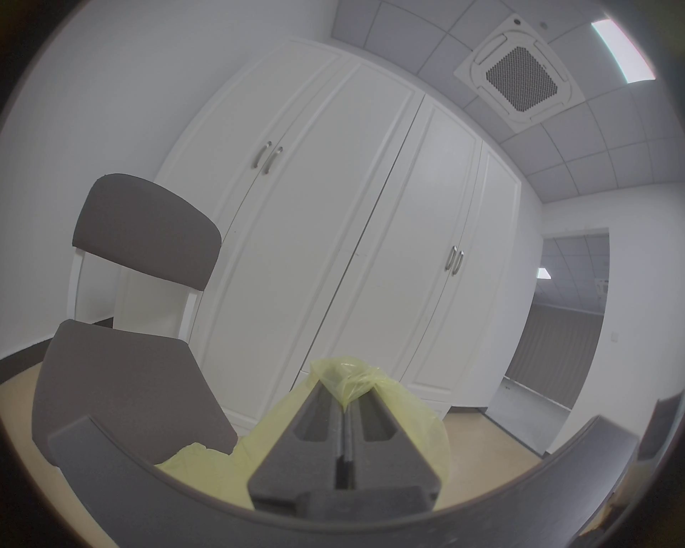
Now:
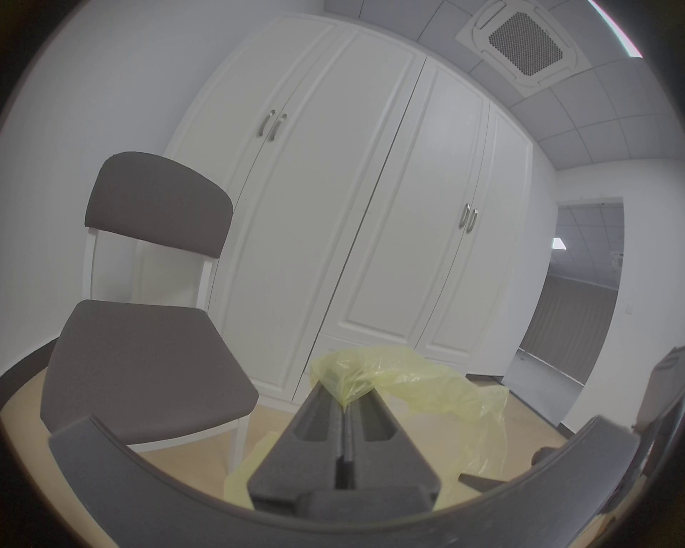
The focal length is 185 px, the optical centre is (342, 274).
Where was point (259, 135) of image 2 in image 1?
[254, 166]
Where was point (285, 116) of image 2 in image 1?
[281, 148]
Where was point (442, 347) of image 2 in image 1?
[424, 385]
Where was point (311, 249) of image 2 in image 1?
[297, 288]
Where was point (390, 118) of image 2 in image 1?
[384, 158]
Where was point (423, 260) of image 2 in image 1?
[408, 301]
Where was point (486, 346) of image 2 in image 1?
[470, 377]
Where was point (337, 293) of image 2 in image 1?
[321, 332]
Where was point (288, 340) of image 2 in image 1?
[270, 376]
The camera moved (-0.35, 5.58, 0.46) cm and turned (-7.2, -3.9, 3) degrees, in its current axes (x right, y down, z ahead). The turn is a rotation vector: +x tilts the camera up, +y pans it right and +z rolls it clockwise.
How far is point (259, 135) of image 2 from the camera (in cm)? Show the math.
In image 1: (254, 166)
Lens distortion: too large to triangulate
Estimated depth ~ 48.8 cm
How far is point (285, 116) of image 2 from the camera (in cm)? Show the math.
In image 1: (281, 148)
Lens distortion: too large to triangulate
Estimated depth ~ 48.5 cm
